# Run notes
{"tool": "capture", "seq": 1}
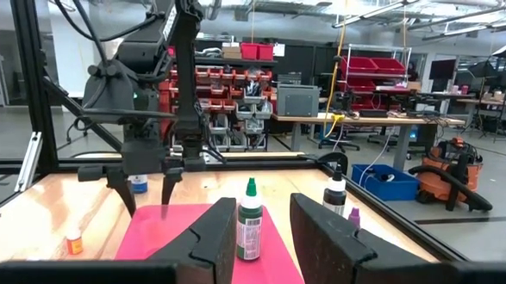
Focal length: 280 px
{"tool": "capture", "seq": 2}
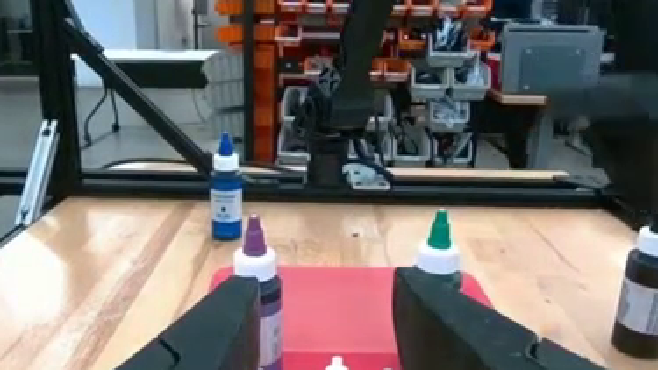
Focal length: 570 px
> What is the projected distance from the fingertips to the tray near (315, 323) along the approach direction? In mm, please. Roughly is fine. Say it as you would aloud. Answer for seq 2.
two hundred sixty-seven millimetres
